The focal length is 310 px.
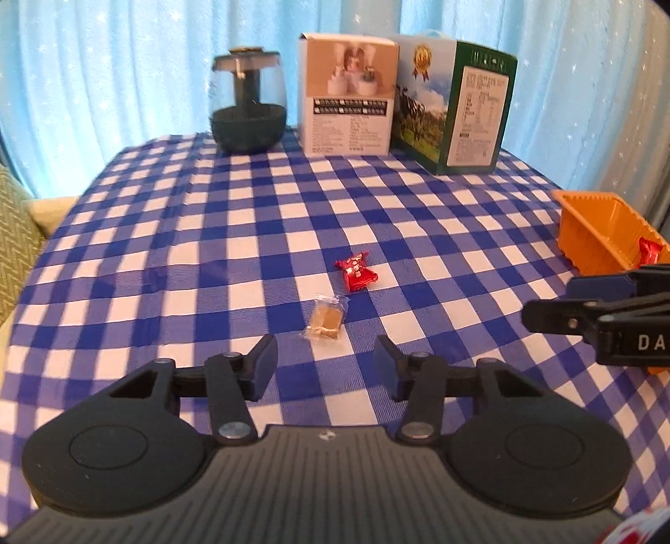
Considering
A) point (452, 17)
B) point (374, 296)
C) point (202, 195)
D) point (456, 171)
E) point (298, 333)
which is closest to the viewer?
point (298, 333)

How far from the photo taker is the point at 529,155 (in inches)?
28.40

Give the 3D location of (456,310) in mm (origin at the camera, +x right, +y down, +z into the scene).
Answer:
(106, 37, 238)

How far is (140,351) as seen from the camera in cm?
19.3

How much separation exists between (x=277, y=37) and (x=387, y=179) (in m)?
0.483

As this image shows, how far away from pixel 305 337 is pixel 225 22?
695mm

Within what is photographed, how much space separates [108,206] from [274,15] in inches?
21.46

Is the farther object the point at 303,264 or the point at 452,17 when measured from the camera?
the point at 452,17

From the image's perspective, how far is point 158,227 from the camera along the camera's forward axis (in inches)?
11.73

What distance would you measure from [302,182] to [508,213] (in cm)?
26.9

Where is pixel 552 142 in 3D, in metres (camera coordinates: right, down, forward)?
(0.648, -0.351, 0.667)

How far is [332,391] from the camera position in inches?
7.30

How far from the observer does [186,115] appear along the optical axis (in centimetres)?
68.1

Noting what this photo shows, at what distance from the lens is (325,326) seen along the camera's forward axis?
8.39 inches

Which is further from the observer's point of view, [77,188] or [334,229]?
[77,188]

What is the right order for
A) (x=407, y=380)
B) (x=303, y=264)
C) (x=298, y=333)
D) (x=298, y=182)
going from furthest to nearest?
(x=298, y=182) → (x=303, y=264) → (x=298, y=333) → (x=407, y=380)

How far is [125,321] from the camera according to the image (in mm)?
210

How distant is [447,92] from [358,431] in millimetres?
411

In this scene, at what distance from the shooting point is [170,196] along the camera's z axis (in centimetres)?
34.7

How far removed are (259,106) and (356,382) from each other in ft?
1.367

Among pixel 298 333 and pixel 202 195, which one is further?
pixel 202 195

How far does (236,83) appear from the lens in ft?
1.298

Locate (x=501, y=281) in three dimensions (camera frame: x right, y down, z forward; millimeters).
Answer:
(167, 16, 265)
